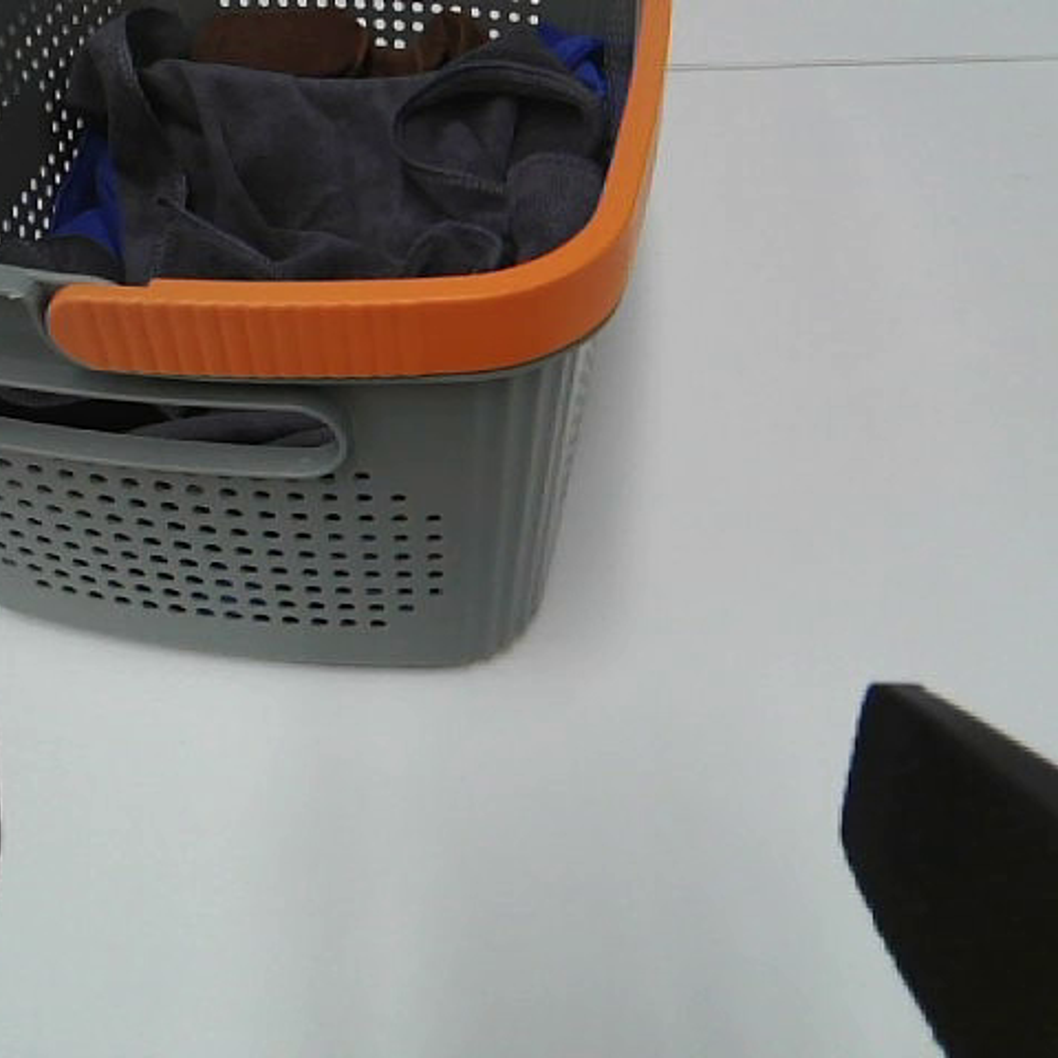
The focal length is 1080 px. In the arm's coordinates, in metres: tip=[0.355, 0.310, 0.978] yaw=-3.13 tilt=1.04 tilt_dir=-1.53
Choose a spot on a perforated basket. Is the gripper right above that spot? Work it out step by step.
Perforated basket: at (272, 552)
Where the gripper would land: below the picture
Offset right in the picture ≈ -0.053 m
Offset up in the picture ≈ 0.151 m
Picture right, in the arm's axes = (cos(yaw), sin(yaw)) = (cos(-3.13), sin(-3.13)) = (-1.000, -0.012)
Picture up, in the arm's axes = (-sin(yaw), cos(yaw)) = (0.012, -1.000)
Move = offset right · picture right + offset up · picture up = -0.053 · (-1.000, -0.012) + 0.151 · (0.012, -1.000) = (0.055, -0.150) m
New position = tip + move = (0.355, 0.310) + (0.055, -0.150) = (0.410, 0.160) m
Length of the move = √(0.055² + (-0.150)²) = 0.160 m
Lined up (within 0.02 m)? 0.160 ≥ 0.02, so no
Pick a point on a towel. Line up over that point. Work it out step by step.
Towel: at (316, 177)
Where the gripper would land: below the picture
Offset right in the picture ≈ -0.056 m
Offset up in the picture ≈ 0.386 m
Picture right, in the arm's axes = (cos(yaw), sin(yaw)) = (cos(-3.13), sin(-3.13)) = (-1.000, -0.012)
Picture up, in the arm's axes = (-sin(yaw), cos(yaw)) = (0.012, -1.000)
Move = offset right · picture right + offset up · picture up = -0.056 · (-1.000, -0.012) + 0.386 · (0.012, -1.000) = (0.061, -0.385) m
New position = tip + move = (0.355, 0.310) + (0.061, -0.385) = (0.416, -0.075) m
Length of the move = √(0.061² + (-0.385)²) = 0.390 m
Lined up before moving (within 0.02 m)? 0.390 ≥ 0.02, so no
